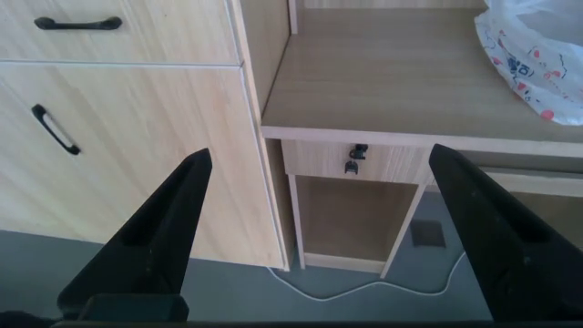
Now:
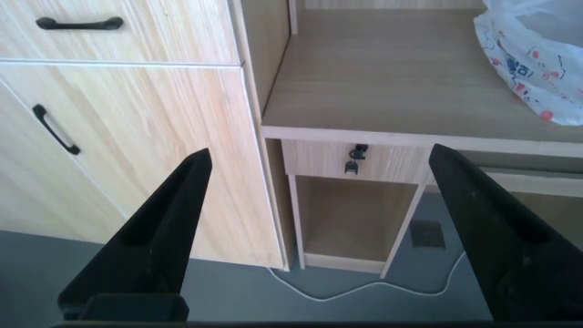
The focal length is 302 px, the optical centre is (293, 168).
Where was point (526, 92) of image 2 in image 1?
[527, 92]
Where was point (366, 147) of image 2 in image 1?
[366, 147]
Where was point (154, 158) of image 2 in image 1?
[154, 159]
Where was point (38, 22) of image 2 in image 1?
[37, 22]
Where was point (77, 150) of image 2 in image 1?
[77, 151]
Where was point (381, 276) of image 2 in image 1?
[381, 276]
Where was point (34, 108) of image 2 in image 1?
[33, 109]
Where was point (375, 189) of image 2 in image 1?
[375, 189]
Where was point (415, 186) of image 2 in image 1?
[416, 186]
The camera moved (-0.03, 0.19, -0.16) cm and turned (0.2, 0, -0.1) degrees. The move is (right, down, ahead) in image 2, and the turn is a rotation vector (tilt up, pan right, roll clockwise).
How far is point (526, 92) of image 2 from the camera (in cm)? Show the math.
Match in image 1: (527, 92)
Lens distortion: small
With the camera's turn undone = (527, 92) rotated by (-0.2, 0, 0.1) degrees = (527, 94)
Shift in y = 94 - 92 = 2 px, too small to triangulate
Estimated depth ~ 47.0 cm
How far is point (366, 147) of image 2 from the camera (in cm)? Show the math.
Match in image 1: (366, 147)
Lens distortion: small
With the camera's turn undone = (366, 147) rotated by (-0.2, 0, 0.1) degrees = (366, 148)
Shift in y = 148 - 147 = 1 px, too small to triangulate
Estimated depth ~ 49.8 cm
